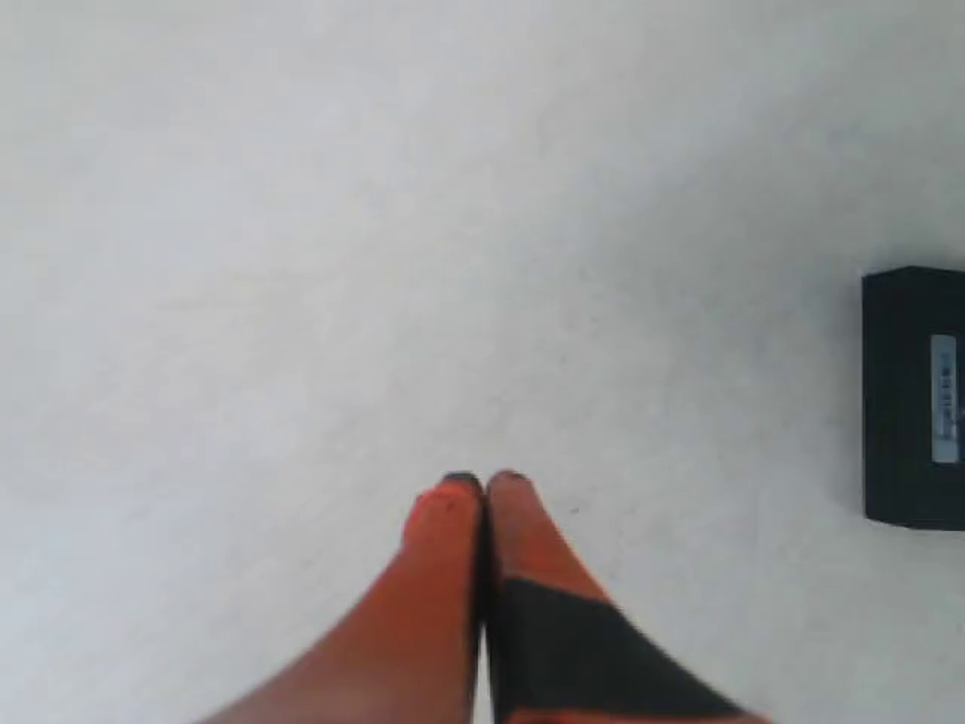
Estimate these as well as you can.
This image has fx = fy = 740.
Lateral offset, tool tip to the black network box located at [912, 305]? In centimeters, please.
right: 13.9

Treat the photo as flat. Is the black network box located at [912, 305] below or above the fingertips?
above

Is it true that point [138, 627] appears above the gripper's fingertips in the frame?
no

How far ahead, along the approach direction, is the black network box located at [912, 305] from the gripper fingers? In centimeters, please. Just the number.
13.0

